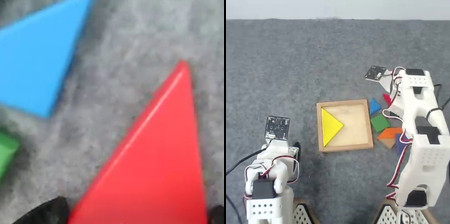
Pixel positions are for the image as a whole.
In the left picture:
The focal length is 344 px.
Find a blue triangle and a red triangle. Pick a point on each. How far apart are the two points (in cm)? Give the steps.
Blue triangle: at (18, 58), depth ≈ 8.5 cm
Red triangle: at (159, 193), depth ≈ 10.6 cm
Difference across the image ≈ 5.3 cm
Depth difference = 10.6 − 8.5 = 2.1 cm
Total distance = √(difference across the image² + depth difference²) = √(5.3² + 2.1²) = 5.7 cm
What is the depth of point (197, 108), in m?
0.102
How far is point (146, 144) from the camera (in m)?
0.098
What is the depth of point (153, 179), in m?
0.104
